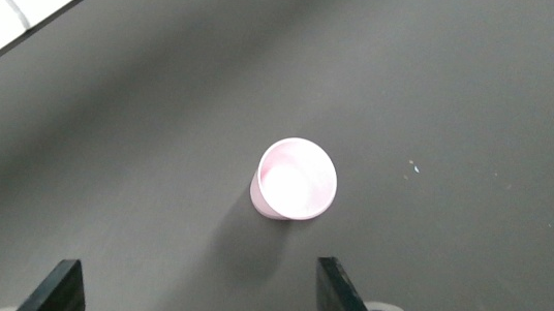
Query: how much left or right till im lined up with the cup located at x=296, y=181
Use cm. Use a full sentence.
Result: The left-right offset of the cup located at x=296, y=181 with respect to the end effector is 8.5 cm to the right.
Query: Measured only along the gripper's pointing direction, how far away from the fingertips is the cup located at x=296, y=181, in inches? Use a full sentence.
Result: Ignoring sideways offset, the cup located at x=296, y=181 is ahead of the fingertips along the tool axis by 10.6 in.
